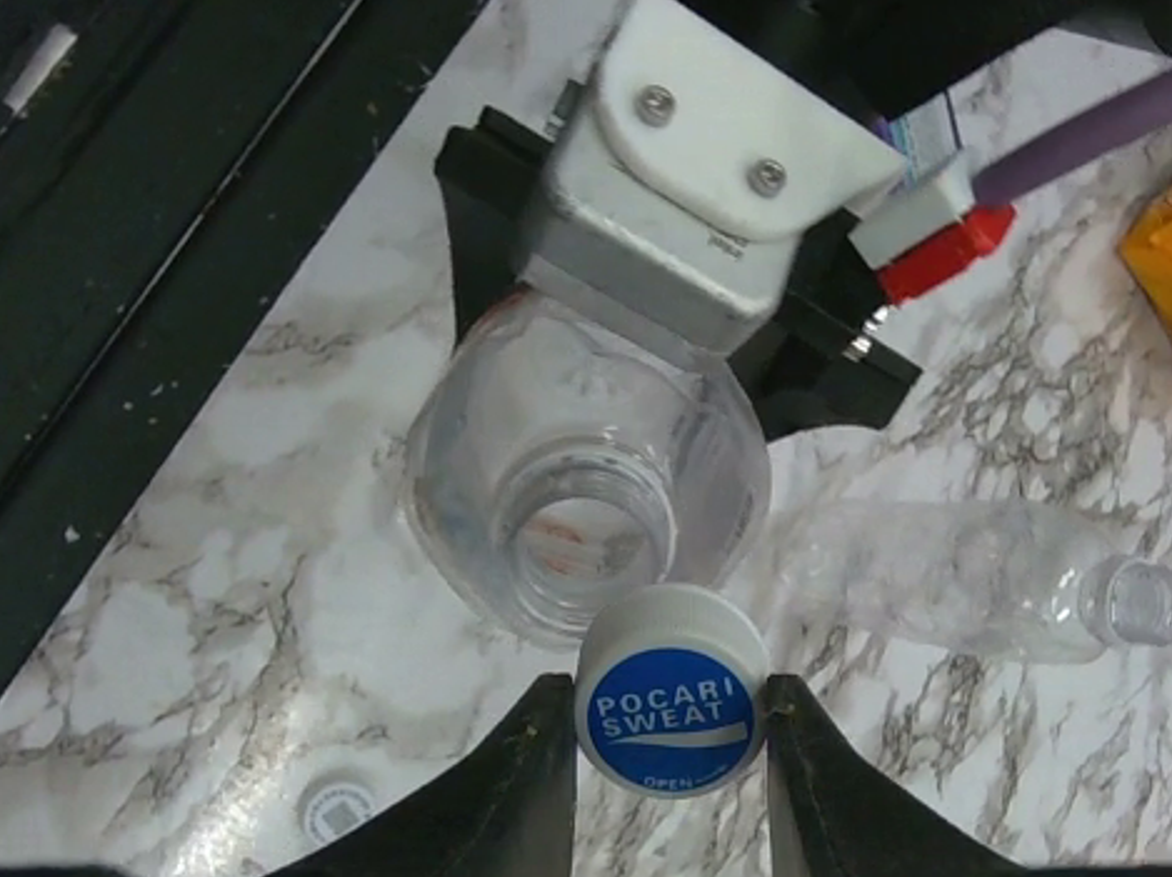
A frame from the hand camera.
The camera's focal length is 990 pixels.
Which direction, right or left, gets the blue-topped cap seen at 670,690 over to the marble?
=> Right.
If the robot picked up the marble and carried it to the blue-topped cap seen at 670,690, would that object end up farther from the camera or closer to it than where it started?
=> Closer.
Is the blue-topped cap seen at 670,690 wider than what fits between fingers that open to 5.5 cm? (Y/N)
=> N.
